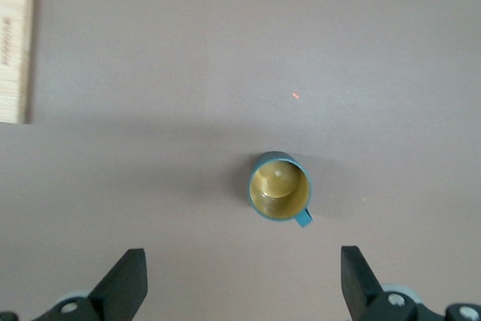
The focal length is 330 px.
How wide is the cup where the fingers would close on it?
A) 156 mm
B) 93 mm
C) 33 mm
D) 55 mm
B) 93 mm
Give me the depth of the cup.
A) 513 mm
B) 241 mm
A) 513 mm
